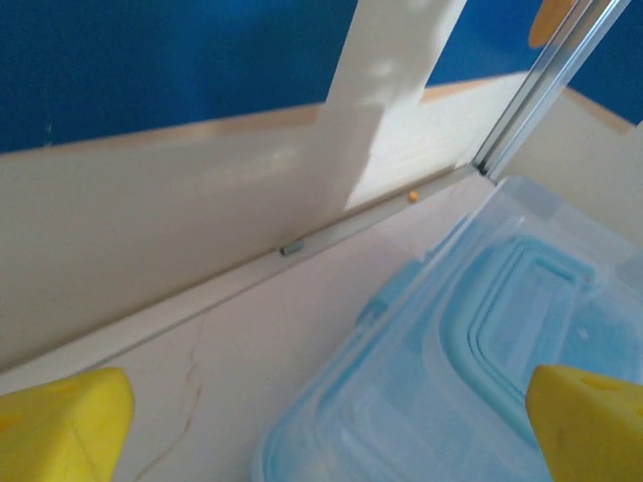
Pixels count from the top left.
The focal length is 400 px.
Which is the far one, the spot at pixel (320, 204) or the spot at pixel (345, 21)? Seen from the camera, of the spot at pixel (320, 204) and the spot at pixel (345, 21) the further one is the spot at pixel (320, 204).
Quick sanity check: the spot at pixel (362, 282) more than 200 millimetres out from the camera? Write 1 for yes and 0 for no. 1
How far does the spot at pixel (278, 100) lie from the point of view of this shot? The spot at pixel (278, 100) appears at a camera distance of 236 millimetres.
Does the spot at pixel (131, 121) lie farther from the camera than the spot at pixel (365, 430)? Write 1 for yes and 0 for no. 0
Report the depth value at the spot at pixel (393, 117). In camera coordinates, the spot at pixel (393, 117) has a depth of 345 millimetres.
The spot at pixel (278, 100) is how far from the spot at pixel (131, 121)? A string stretched from the spot at pixel (131, 121) to the spot at pixel (278, 100) would measure 88 millimetres.
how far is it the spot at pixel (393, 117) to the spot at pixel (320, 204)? The spot at pixel (393, 117) and the spot at pixel (320, 204) are 99 millimetres apart.
